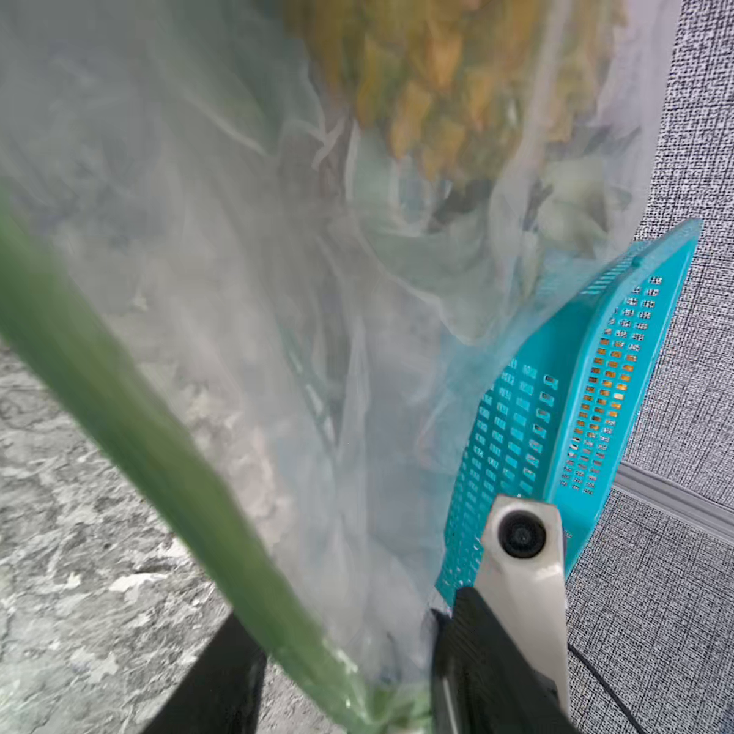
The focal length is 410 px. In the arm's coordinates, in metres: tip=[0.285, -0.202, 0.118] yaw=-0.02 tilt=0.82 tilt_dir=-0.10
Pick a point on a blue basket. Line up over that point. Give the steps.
Blue basket: at (559, 406)
Going straight down, the gripper lands at: (154, 413)
Gap right in the picture ≈ 0.170 m
Gap up in the picture ≈ -0.037 m
Picture right, in the arm's axes = (cos(yaw), sin(yaw)) = (cos(-0.02), sin(-0.02)) = (1.000, -0.020)
Picture up, in the arm's axes = (-sin(yaw), cos(yaw)) = (0.020, 1.000)
Move = gap right * picture right + gap up * picture up = 0.170 * (1.000, -0.020) + (-0.037) * (0.020, 1.000) = (0.169, -0.040) m
Target = tip + move = (0.285, -0.202) + (0.169, -0.040) = (0.454, -0.242) m
Length of the move = sqrt(0.169^2 + (-0.040)^2) = 0.174 m
Lined up before the move (within 0.02 m)? 0.174 >= 0.02, so no
